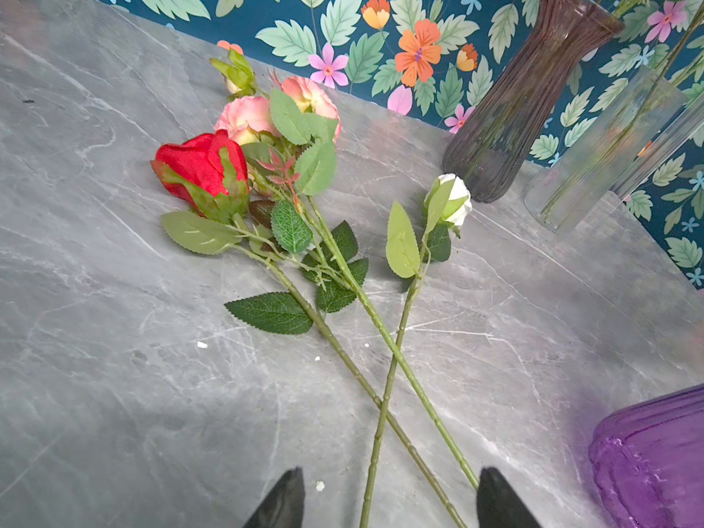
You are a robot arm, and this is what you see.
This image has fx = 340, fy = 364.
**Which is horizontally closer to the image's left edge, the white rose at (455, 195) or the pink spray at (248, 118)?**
the pink spray

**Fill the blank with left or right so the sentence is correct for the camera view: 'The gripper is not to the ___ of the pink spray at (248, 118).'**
left

